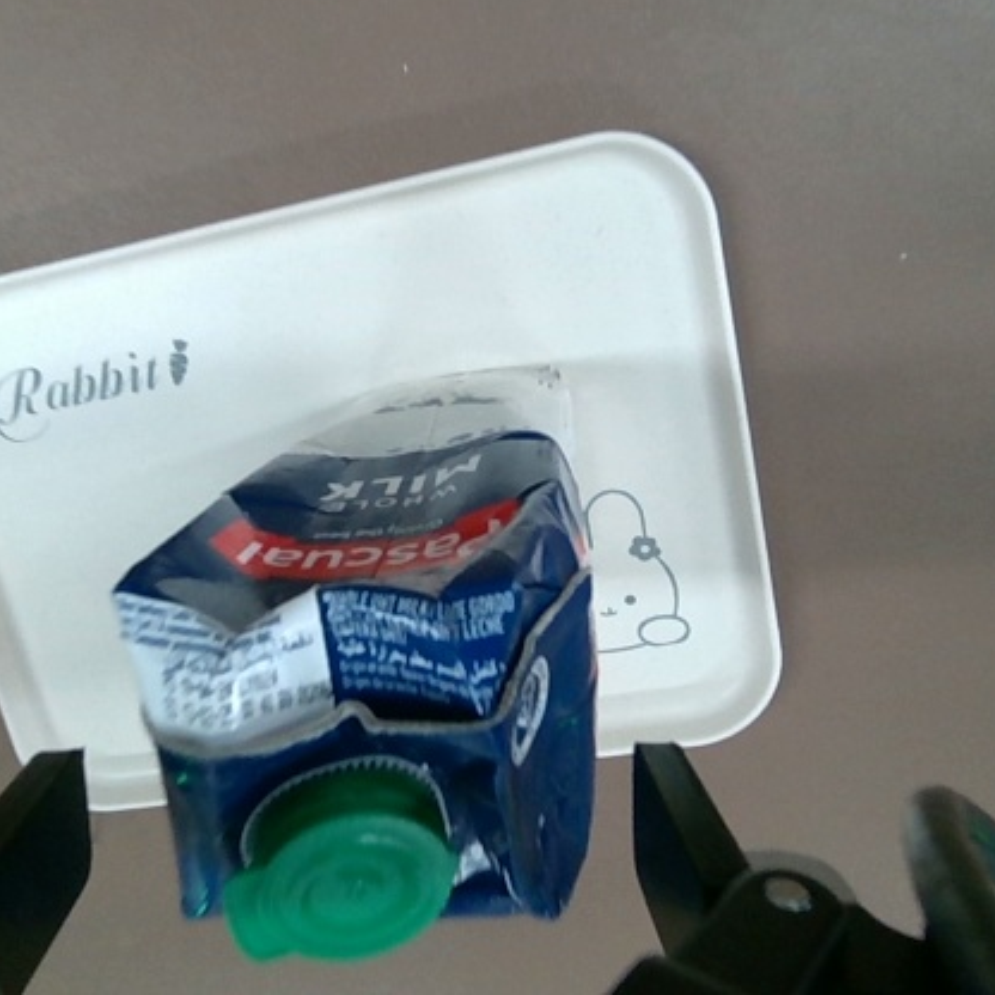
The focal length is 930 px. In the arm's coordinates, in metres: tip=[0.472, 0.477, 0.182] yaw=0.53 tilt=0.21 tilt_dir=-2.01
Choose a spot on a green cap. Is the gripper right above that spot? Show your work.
Green cap: at (350, 876)
Where the gripper would land: (360, 761)
Gap right in the image ≈ 0.005 m
Gap up in the image ≈ 0.001 m
Image right, in the arm's axes = (cos(yaw), sin(yaw)) = (cos(0.53), sin(0.53)) = (0.863, 0.506)
Image up, in the arm's axes = (-sin(yaw), cos(yaw)) = (-0.506, 0.863)
Move = gap right * image right + gap up * image up = 0.005 * (0.863, 0.506) + 0.001 * (-0.506, 0.863) = (0.004, 0.003) m
New position = tip + move = (0.472, 0.477) + (0.004, 0.003) = (0.476, 0.480) m
Length of the move = sqrt(0.004^2 + 0.003^2) = 0.005 m
Lined up (within 0.02 m)? 0.005 < 0.02, so yes
